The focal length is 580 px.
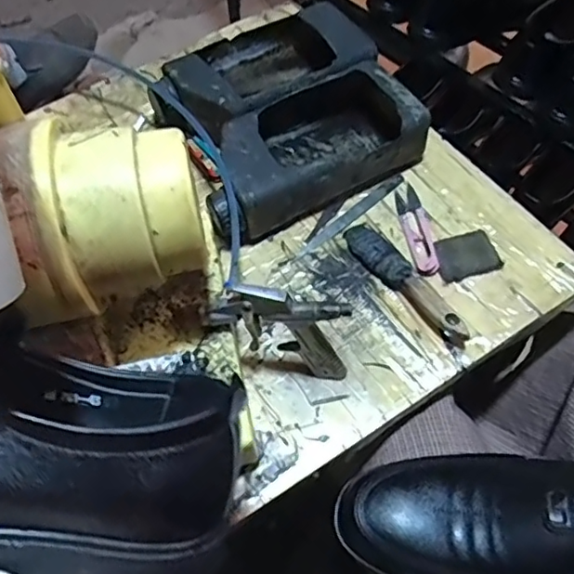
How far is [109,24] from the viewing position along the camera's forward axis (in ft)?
5.081

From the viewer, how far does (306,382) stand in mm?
477

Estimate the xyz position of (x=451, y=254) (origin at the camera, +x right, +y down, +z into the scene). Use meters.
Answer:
(0.149, -0.030, 0.526)

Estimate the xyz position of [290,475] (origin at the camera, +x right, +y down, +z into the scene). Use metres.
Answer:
(0.002, 0.142, 0.441)

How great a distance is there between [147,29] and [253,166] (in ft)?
3.915

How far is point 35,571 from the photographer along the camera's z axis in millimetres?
260

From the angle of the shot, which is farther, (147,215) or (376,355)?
(376,355)

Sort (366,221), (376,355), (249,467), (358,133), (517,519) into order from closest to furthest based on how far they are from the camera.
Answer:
(517,519)
(249,467)
(376,355)
(366,221)
(358,133)

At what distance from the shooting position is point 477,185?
57.6 centimetres

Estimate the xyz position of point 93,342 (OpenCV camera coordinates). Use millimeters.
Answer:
(-135, 38, 405)

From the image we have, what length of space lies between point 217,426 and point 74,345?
162 millimetres

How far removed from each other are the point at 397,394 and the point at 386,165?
9.06 inches

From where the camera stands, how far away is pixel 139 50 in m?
1.538

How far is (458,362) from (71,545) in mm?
330

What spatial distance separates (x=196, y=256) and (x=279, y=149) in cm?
28.8

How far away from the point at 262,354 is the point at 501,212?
26.9cm

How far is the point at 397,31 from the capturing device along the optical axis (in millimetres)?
910

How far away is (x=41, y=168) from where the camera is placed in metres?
0.314

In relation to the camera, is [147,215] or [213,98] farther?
[213,98]

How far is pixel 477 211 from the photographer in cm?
55.9

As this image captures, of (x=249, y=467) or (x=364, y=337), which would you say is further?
(x=364, y=337)

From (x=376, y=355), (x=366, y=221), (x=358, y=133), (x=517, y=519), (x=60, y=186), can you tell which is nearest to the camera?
(x=60, y=186)

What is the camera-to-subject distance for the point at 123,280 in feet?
1.166
